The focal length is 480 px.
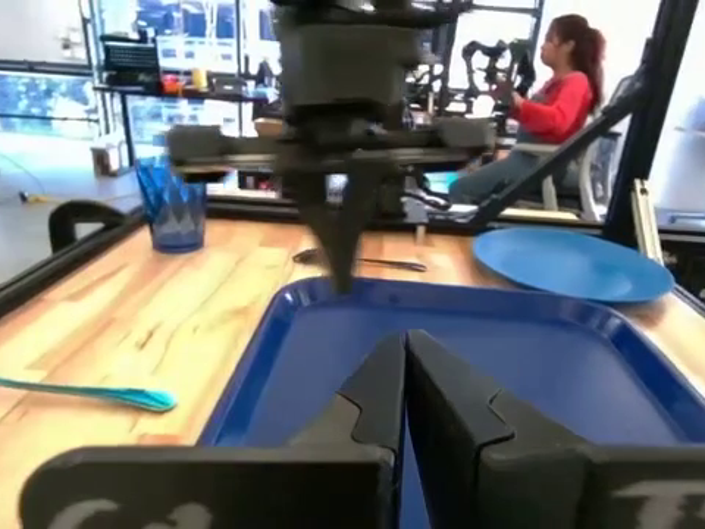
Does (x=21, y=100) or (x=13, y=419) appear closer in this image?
(x=13, y=419)

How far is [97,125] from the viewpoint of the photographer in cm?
434.8

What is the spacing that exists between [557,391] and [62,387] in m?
0.383

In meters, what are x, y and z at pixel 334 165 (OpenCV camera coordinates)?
(-0.010, -0.055, 0.265)

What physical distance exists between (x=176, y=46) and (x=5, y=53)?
5.277 ft

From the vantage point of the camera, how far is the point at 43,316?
1.478 feet

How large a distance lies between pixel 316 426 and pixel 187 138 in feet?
0.736

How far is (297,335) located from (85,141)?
479.7 centimetres

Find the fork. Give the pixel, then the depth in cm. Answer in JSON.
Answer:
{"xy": [58, 385], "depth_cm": 34.9}

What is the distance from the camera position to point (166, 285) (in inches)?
20.71

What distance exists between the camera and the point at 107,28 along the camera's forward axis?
397.6 cm

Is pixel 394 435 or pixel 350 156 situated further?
pixel 350 156

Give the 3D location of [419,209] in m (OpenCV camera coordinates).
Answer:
(0.109, -0.090, 0.777)

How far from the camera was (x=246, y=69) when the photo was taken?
12.821 feet

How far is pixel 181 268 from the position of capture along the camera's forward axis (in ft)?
1.886

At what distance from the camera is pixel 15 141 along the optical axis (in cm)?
452.3

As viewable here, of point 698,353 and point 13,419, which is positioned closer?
point 13,419

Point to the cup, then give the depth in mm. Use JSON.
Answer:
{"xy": [176, 206], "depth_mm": 593}

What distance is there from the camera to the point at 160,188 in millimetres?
580
